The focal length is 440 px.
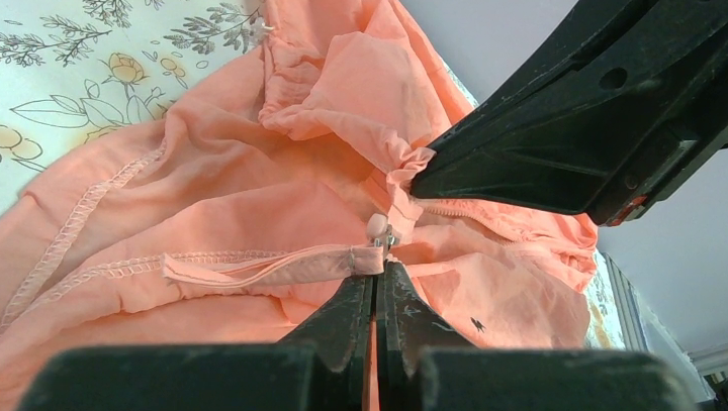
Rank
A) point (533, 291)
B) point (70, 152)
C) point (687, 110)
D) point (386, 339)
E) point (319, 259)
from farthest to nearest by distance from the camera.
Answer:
point (533, 291) → point (70, 152) → point (687, 110) → point (319, 259) → point (386, 339)

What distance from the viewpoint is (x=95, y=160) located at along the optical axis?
18.4 cm

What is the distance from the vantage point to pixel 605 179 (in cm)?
17.0

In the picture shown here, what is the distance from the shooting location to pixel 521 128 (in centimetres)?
15.3

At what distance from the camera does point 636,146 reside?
6.11 inches

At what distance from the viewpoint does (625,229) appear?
27.12 inches

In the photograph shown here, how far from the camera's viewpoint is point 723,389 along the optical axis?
0.43m

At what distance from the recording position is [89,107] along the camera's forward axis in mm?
200

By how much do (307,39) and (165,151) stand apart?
16.7cm

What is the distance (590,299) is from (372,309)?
0.54 metres

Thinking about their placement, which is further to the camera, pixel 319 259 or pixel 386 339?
pixel 319 259

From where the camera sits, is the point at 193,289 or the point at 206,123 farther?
the point at 206,123

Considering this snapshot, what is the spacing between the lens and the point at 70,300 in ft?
0.47

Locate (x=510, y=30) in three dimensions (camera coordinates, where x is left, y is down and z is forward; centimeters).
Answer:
(-20.1, -24.0, 59.0)

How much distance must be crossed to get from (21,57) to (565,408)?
0.781 ft

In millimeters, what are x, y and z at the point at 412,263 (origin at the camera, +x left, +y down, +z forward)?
(-31, 37, 273)

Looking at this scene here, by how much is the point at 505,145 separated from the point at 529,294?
25.0 cm

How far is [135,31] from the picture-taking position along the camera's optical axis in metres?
0.24

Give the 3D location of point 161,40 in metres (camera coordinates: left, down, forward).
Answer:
(0.114, -0.093, 0.252)

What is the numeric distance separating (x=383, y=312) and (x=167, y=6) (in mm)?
257

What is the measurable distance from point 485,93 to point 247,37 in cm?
42.4

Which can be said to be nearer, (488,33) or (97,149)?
(97,149)

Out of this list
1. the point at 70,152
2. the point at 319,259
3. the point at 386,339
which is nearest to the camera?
the point at 386,339
